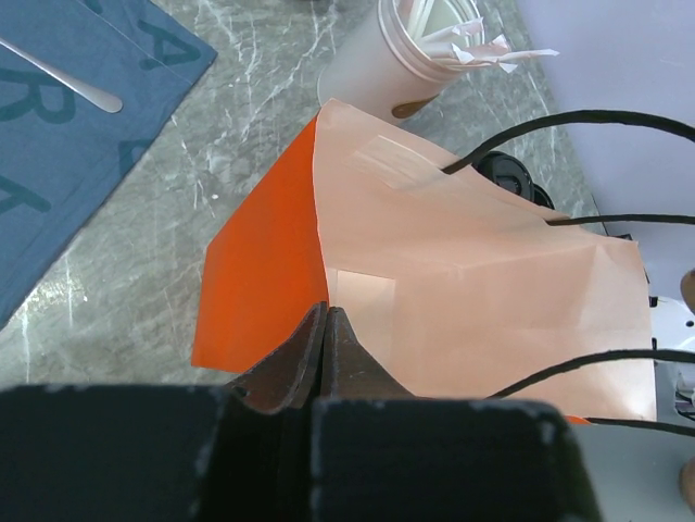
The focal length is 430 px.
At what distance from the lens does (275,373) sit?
8.6 centimetres

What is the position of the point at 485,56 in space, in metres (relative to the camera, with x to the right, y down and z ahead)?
(0.108, -0.161, 0.327)

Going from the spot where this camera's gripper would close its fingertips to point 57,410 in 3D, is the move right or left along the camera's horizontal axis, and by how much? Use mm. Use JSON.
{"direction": "left", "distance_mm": 17}

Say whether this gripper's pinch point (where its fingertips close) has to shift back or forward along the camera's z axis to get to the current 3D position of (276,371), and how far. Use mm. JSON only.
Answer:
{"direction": "back", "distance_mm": 62}

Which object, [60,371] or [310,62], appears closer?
[60,371]

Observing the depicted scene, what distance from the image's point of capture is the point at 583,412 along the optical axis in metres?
0.266

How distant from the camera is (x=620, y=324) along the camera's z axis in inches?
11.12

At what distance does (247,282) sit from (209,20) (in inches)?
13.00

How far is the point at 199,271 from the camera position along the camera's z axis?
1.286 ft

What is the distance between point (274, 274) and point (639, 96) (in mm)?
696

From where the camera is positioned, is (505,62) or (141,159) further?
(141,159)

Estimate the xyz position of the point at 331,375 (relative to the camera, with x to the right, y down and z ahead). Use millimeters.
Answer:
(-3, 22, 86)

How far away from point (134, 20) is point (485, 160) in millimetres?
374

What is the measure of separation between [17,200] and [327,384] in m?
0.366

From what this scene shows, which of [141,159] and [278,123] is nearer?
[141,159]

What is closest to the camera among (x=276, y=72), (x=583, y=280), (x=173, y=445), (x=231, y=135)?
(x=173, y=445)

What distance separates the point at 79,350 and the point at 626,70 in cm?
80.0

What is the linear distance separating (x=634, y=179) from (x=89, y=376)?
80.1 cm

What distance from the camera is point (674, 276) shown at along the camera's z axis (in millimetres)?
698

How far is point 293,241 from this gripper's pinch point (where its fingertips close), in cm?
5.8

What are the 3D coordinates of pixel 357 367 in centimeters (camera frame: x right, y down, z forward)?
(0.3, 2.2, 9.1)

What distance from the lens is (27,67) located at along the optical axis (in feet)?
1.149

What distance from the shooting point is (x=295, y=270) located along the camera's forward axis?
0.192 m

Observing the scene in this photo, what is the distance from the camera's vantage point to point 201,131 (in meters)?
0.414

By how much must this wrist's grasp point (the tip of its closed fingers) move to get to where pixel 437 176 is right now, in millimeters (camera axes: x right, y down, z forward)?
(53, -63, 70)

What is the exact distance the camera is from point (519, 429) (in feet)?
0.104

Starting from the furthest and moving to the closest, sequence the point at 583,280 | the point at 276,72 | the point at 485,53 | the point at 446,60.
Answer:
the point at 276,72
the point at 446,60
the point at 485,53
the point at 583,280
